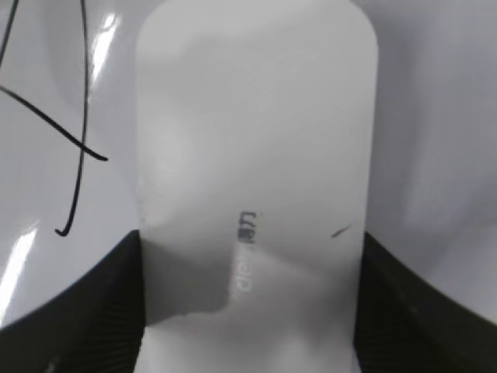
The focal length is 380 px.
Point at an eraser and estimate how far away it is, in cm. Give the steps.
Position in the image: (256, 155)
Edges: (139, 186), (367, 186)
Apparent size = 367 - 139 = 228 px
Real size ≈ 5.8 cm
Depth = focal length · real size / apparent size = 380 · 5.8 / 228 = 9.7 cm
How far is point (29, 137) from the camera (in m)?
0.14
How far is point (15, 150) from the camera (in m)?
0.14
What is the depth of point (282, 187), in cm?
9.4
